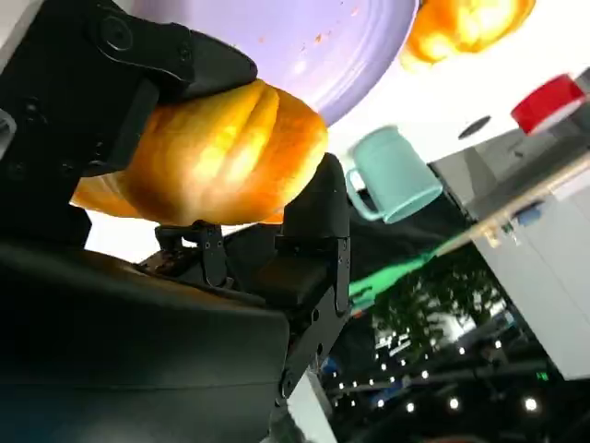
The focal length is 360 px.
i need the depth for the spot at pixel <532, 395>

4.18 meters

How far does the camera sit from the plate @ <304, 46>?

0.24 meters

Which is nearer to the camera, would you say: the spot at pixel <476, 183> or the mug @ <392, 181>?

the mug @ <392, 181>

